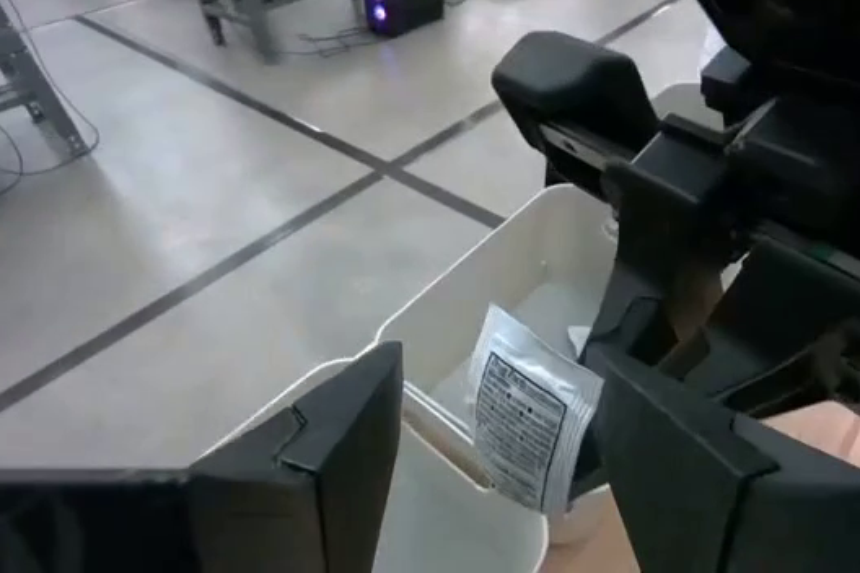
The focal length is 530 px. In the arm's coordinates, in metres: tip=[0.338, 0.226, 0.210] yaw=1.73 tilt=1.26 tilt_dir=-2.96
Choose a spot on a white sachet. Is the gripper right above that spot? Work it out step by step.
White sachet: at (523, 414)
Spot straight below the gripper: (501, 377)
Gap right in the picture ~ 0.004 m
Gap up in the picture ~ -0.006 m
Picture right, in the arm's axes = (cos(yaw), sin(yaw)) = (cos(1.73), sin(1.73)) = (-0.159, 0.987)
Picture up, in the arm's axes = (-sin(yaw), cos(yaw)) = (-0.987, -0.159)
Move = gap right * picture right + gap up * picture up = 0.004 * (-0.159, 0.987) + (-0.006) * (-0.987, -0.159) = (0.005, 0.005) m
New position = tip + move = (0.338, 0.226) + (0.005, 0.005) = (0.343, 0.231) m
Distance to move = sqrt(0.005**2 + 0.005**2) = 0.007 m
Lined up (within 0.02 m)? 0.007 < 0.02, so yes
